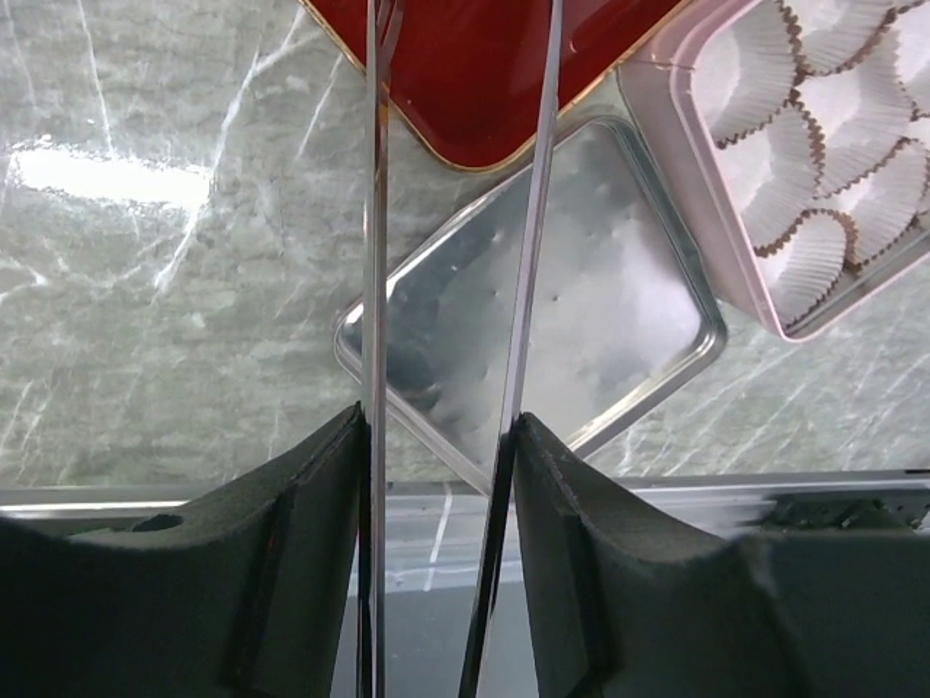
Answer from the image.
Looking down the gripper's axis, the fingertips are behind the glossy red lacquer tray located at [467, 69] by 16.9 cm.
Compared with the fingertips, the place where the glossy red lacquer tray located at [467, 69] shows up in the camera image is higher.
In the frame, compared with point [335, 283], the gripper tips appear lower.
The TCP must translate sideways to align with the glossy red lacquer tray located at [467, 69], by 0.5 cm to the right.
